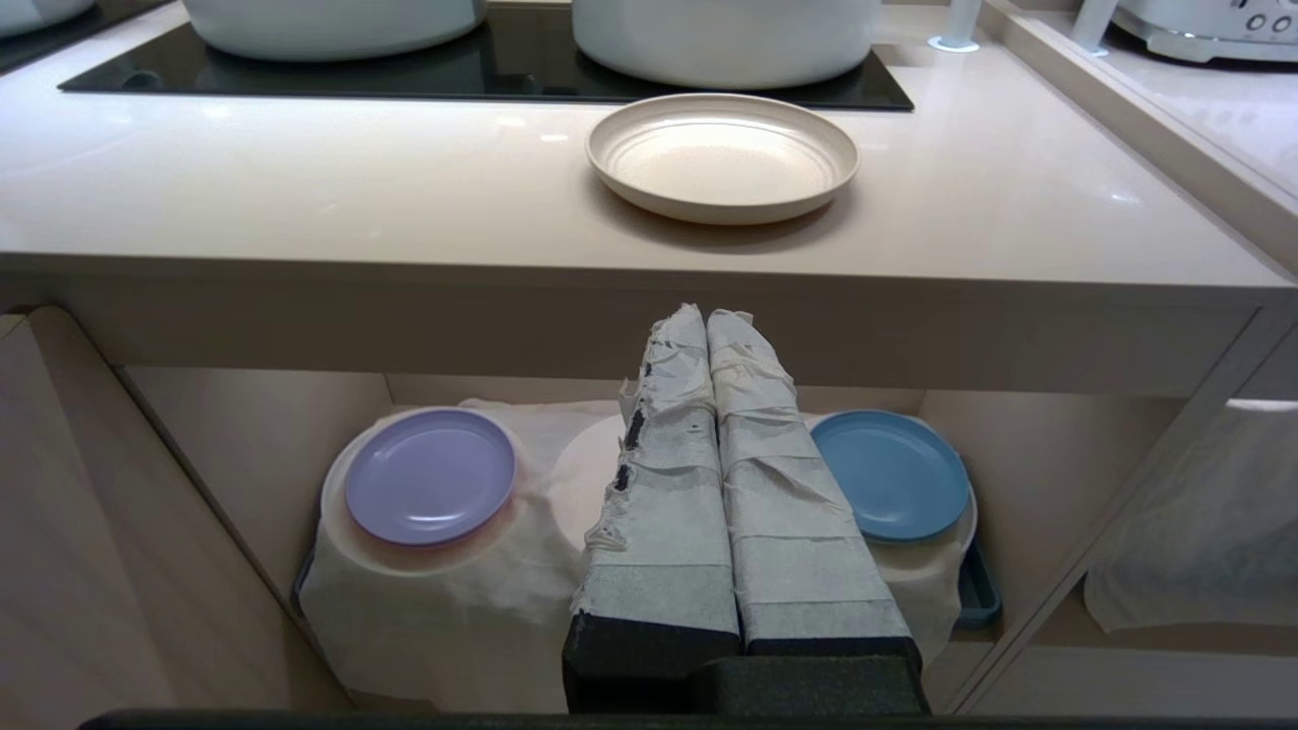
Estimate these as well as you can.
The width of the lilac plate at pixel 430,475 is 7.8 inches.
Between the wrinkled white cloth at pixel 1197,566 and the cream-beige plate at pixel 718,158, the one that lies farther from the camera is the wrinkled white cloth.
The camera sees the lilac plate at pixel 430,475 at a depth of 32.1 inches.
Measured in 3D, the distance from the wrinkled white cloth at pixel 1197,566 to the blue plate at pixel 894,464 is 14.0 inches.
